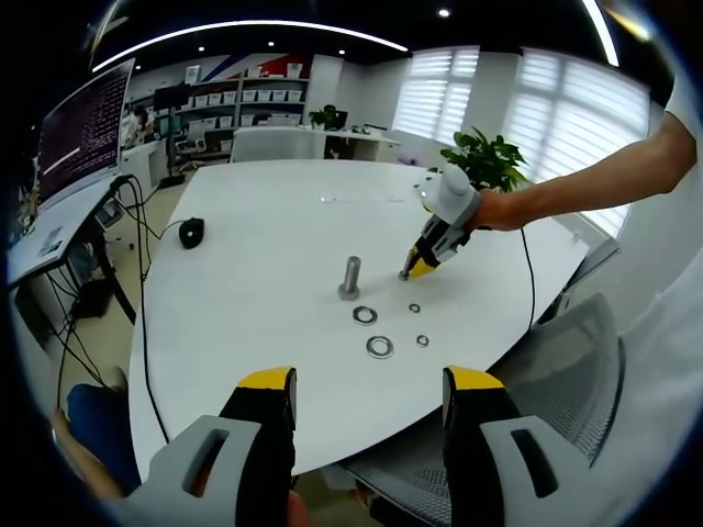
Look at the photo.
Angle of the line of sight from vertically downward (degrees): 54
